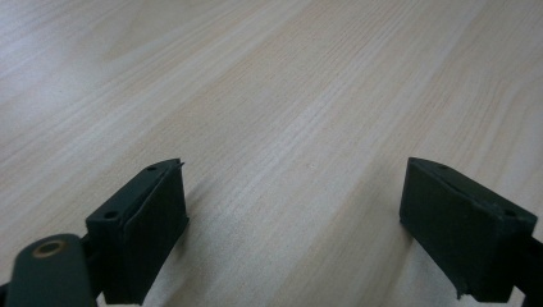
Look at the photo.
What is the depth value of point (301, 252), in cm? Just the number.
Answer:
9.6
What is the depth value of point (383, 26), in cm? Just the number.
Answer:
15.4
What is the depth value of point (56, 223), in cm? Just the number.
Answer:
10.0
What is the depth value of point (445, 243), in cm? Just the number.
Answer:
7.3
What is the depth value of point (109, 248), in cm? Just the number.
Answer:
5.6
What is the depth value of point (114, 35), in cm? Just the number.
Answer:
15.0
